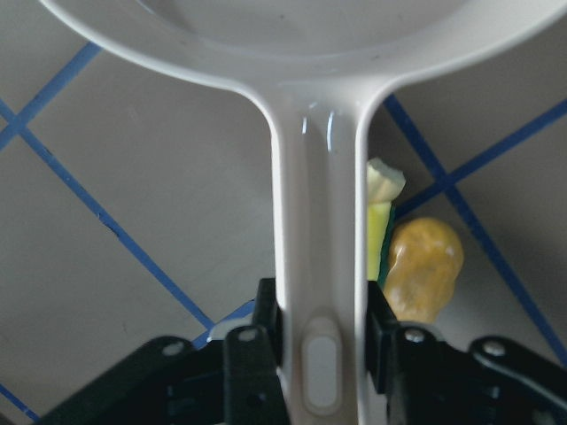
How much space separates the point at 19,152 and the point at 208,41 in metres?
0.217

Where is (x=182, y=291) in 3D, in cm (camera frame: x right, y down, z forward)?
(-8.6, 6.6, 33.9)

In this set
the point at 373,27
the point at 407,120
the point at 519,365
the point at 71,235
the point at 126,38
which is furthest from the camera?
the point at 71,235

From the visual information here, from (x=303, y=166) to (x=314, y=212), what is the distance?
0.016 metres

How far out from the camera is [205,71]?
0.136 metres

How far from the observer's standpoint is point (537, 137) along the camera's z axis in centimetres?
29.1

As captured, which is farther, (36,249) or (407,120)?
(36,249)

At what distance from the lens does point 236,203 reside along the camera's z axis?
314mm

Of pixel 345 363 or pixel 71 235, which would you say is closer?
pixel 345 363

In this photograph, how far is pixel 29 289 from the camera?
13.45 inches

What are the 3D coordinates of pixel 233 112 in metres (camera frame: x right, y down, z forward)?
(-0.038, -0.070, 0.292)

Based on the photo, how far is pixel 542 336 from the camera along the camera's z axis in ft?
1.102

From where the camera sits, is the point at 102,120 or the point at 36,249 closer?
the point at 102,120

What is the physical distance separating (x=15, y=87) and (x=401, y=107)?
27.5 cm

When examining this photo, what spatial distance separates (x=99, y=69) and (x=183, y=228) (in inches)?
5.06

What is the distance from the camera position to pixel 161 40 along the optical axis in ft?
0.511

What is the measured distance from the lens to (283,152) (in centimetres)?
13.5

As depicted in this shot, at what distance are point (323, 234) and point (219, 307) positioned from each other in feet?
0.733

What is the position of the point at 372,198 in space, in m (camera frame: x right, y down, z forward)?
(0.056, -0.008, 0.269)

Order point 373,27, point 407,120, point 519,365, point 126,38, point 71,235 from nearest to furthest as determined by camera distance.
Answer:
point 519,365 < point 126,38 < point 373,27 < point 407,120 < point 71,235

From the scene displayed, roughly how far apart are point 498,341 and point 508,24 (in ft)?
0.342

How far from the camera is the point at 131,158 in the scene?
0.305m

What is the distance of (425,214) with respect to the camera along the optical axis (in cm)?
30.8
